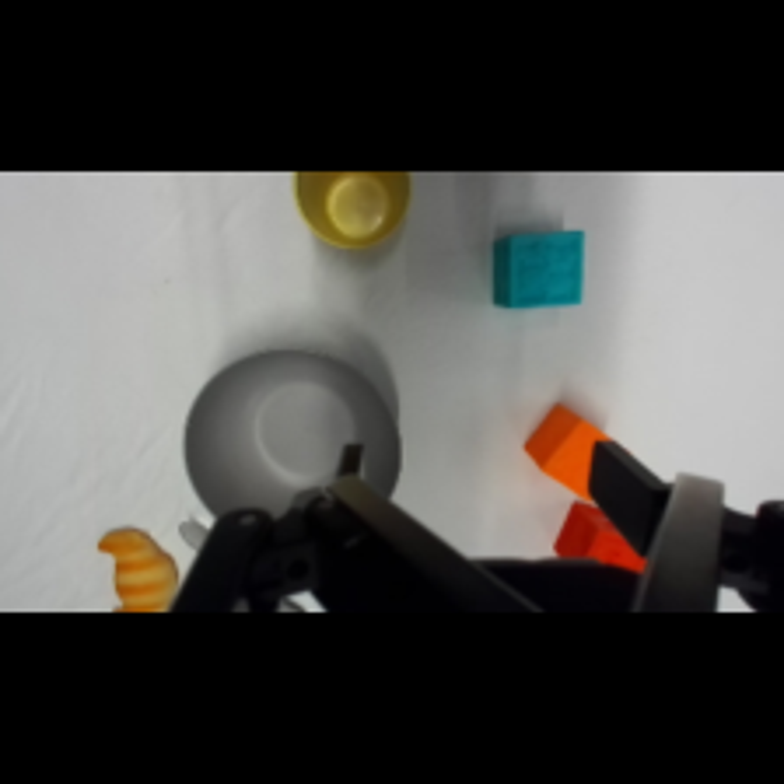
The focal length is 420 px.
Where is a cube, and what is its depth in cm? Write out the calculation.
Location: (537, 267)
Edge pixels: (539, 232), (539, 306)
Apparent span = 306 - 232 = 74 px
Actual span: about 5.4 cm
Distance from the camera = focal length * actual span / apparent span = 420 * 5.4 / 74 = 30.6 cm
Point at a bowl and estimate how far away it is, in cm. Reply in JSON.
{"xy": [292, 435], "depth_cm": 39.9}
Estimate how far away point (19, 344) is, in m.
0.377
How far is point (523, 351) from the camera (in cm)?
38.8
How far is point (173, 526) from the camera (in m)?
0.421
